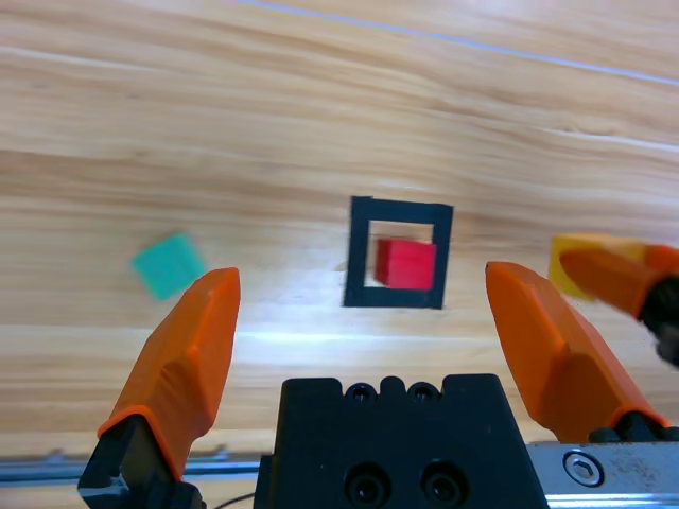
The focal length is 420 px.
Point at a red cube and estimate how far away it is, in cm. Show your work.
Location: (404, 267)
Opposite edges: (402, 289), (407, 241)
Size in pixels = √((407 − 402)² + (289 − 241)²) = 48 px
True size ≈ 4.1 cm
Depth = focal length × true size / size in pixels = 420 × 4.1 / 48 = 35.9 cm
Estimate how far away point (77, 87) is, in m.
0.329
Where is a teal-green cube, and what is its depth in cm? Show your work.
Location: (168, 267)
Opposite edges: (144, 284), (195, 249)
Size in pixels = √((195 − 144)² + (284 − 249)²) = 62 px
True size ≈ 4.6 cm
Depth = focal length × true size / size in pixels = 420 × 4.6 / 62 = 31.2 cm
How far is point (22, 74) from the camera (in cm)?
32.1
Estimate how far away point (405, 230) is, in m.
0.395
